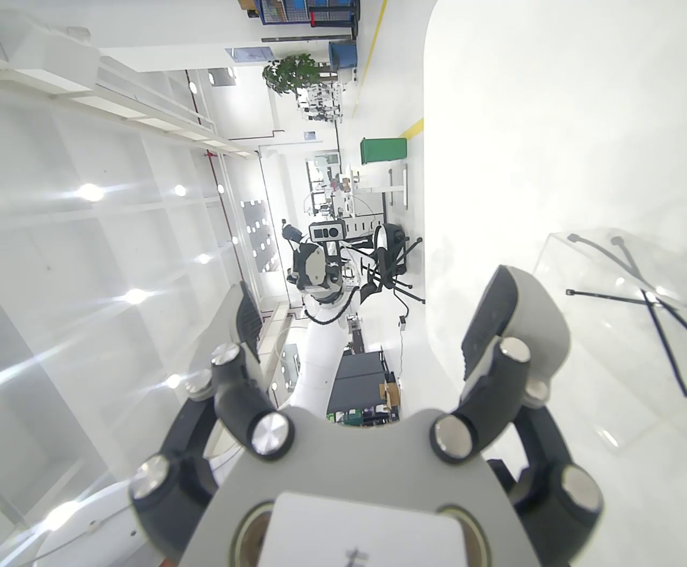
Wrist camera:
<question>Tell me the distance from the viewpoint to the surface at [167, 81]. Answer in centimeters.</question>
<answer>About 541.5 cm from the camera.</answer>
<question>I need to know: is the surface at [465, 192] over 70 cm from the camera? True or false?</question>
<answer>False.</answer>
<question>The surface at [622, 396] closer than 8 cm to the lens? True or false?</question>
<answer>False.</answer>
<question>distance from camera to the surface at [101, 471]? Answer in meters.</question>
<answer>Estimated at 4.028 m.</answer>
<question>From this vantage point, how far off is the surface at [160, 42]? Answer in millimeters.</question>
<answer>3572 mm or so.</answer>
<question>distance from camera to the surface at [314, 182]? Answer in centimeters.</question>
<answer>Approximately 682.7 cm.</answer>
